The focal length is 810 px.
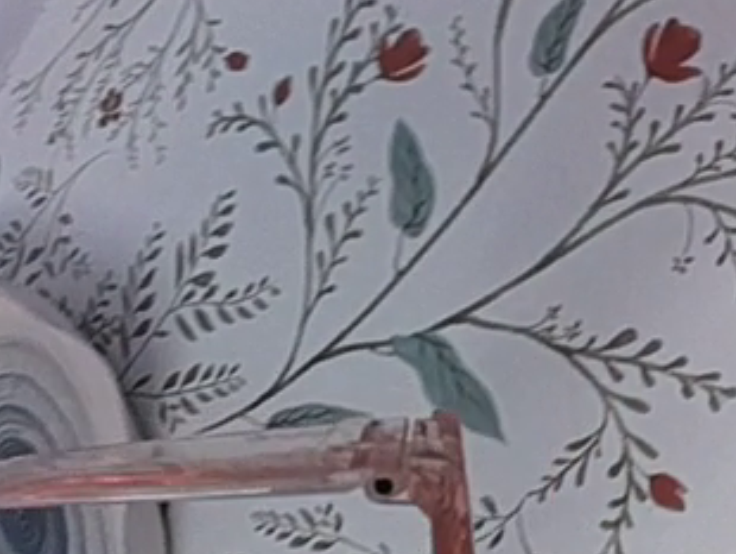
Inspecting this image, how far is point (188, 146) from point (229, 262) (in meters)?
0.043

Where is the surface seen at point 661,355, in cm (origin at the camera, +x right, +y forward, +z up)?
(6.6, 17.4, -1.8)

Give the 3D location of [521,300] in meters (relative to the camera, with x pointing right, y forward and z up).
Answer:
(0.037, 0.194, -0.006)

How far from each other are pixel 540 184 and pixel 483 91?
29 millimetres

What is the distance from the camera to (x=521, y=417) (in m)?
0.194

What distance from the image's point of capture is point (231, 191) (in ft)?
0.819

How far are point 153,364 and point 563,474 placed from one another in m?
0.147

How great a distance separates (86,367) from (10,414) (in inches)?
3.06

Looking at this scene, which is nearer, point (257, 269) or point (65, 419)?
point (257, 269)

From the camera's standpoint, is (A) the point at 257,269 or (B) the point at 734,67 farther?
(A) the point at 257,269

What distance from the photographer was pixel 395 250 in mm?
215

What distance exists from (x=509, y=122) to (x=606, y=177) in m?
0.029

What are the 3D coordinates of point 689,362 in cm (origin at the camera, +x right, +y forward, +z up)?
(7.2, 17.0, -1.9)

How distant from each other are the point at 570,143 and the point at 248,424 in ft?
0.421

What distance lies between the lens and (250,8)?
247 millimetres

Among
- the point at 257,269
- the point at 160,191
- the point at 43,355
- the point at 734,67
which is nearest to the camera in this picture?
the point at 734,67

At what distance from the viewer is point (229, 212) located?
0.250 m

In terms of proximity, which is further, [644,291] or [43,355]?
[43,355]

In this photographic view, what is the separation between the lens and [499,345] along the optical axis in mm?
197

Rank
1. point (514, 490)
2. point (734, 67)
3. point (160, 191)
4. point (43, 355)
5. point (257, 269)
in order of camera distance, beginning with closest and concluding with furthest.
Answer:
point (734, 67) < point (514, 490) < point (257, 269) < point (160, 191) < point (43, 355)

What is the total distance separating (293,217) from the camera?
0.772 feet

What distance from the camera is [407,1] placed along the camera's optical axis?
214 mm

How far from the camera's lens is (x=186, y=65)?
264mm
